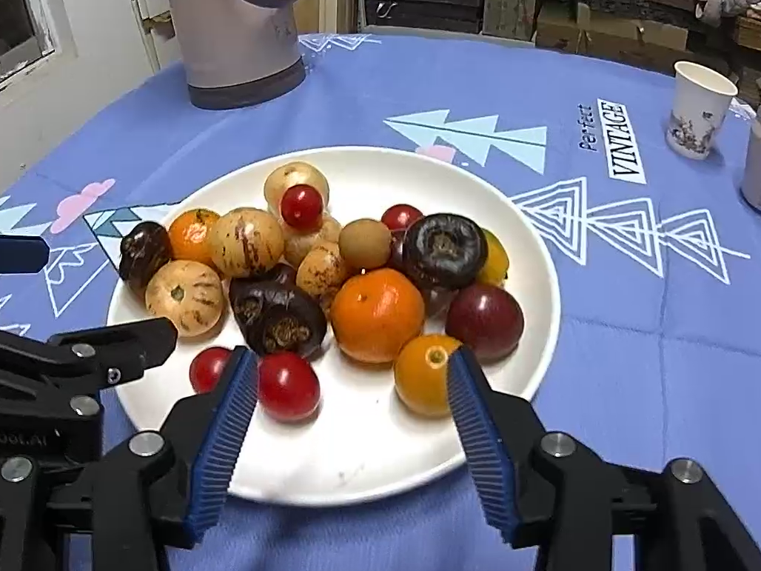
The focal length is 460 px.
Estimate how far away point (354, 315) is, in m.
0.216
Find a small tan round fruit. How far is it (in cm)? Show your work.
Position in the image: (363, 240)
Edges: (339, 245), (391, 242)
Size in the image = √((391 - 339)² + (245 - 242)²) = 52 px
Real size ≈ 2.6 cm
Depth = focal length · real size / size in the image = 460 · 2.6 / 52 = 23.0 cm
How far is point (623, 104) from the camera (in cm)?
44.9
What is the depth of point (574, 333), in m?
0.238
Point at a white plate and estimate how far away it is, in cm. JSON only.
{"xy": [363, 450], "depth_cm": 19.7}
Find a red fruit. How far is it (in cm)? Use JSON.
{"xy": [289, 386], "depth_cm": 19.9}
